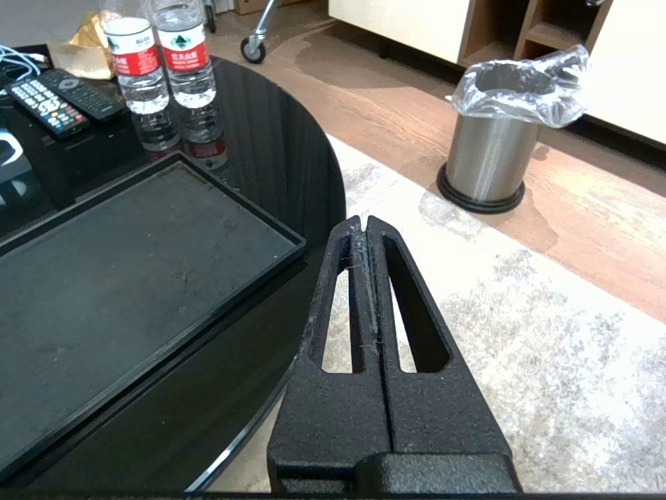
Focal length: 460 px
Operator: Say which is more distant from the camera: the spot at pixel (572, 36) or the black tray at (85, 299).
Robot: The spot at pixel (572, 36)
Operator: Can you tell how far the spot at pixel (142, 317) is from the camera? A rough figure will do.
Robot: 44 centimetres
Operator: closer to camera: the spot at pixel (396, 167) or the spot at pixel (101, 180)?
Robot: The spot at pixel (101, 180)
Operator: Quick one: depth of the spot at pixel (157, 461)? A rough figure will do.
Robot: 35 centimetres
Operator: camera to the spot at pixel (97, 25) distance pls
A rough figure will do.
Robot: 79 centimetres
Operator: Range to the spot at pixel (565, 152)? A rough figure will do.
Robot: 139 centimetres
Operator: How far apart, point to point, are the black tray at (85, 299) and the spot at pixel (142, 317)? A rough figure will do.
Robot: 7 centimetres
